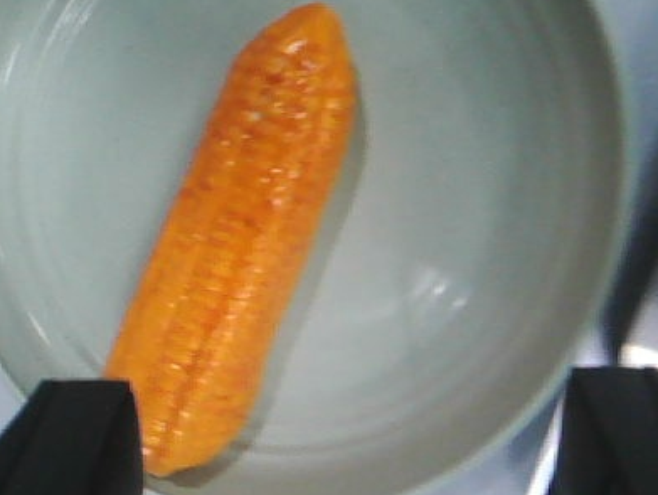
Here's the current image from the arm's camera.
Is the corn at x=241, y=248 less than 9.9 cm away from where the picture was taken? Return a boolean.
False

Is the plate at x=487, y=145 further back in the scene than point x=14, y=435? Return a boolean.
True

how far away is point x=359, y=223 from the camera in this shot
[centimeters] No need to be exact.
About 24 cm.

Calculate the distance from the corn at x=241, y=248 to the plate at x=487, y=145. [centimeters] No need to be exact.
About 7 cm.

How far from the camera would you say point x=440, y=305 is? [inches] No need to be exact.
About 9 in.

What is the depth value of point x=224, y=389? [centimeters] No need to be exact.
About 23 cm.

